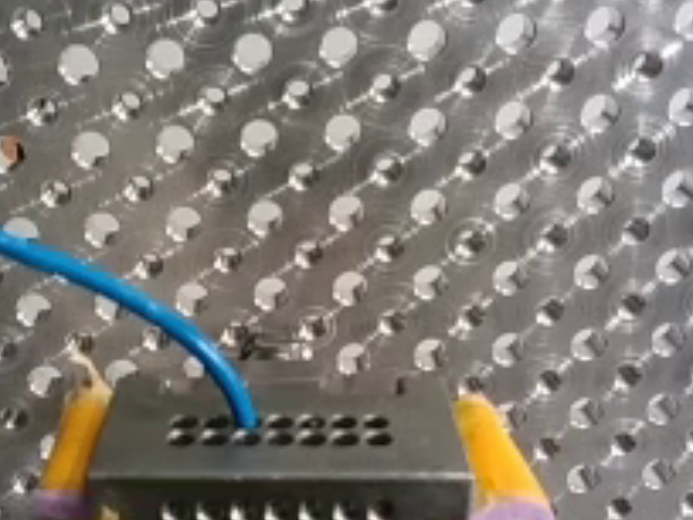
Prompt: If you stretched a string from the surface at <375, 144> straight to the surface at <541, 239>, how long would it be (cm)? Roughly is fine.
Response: 5 cm

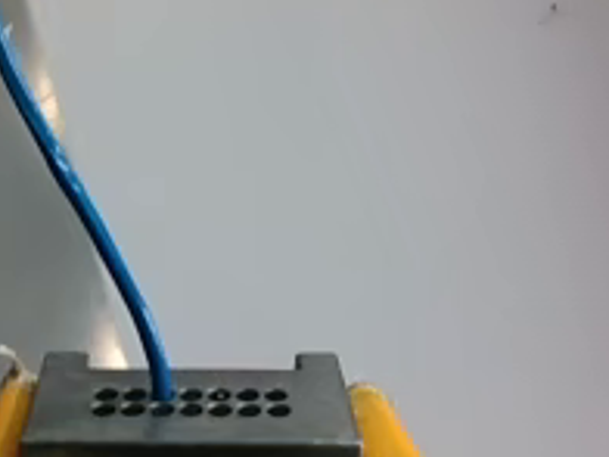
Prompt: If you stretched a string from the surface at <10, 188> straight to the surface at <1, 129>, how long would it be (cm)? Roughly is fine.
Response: 2 cm

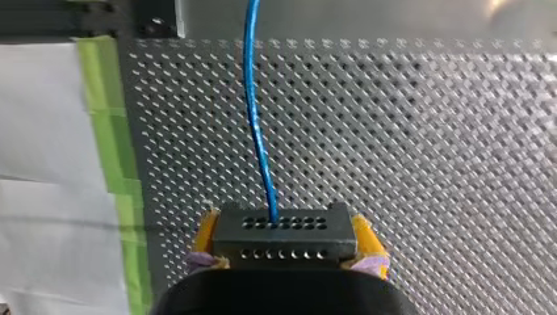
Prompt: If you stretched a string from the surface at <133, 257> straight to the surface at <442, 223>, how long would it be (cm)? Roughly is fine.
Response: 45 cm

